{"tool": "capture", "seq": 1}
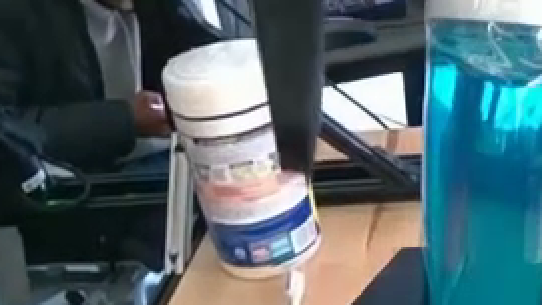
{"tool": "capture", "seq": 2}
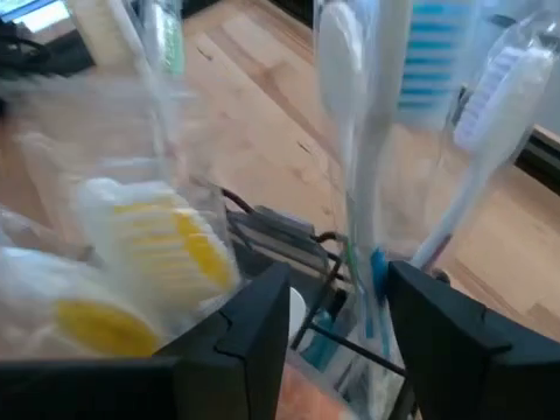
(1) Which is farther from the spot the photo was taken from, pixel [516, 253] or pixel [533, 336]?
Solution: Pixel [516, 253].
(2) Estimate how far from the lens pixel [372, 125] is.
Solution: Roughly 102 mm.
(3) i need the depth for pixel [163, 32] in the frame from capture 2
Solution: Roughly 172 mm.
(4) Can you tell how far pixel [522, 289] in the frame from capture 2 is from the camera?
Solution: Roughly 211 mm.
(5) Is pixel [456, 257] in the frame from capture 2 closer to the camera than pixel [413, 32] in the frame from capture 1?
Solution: Yes.
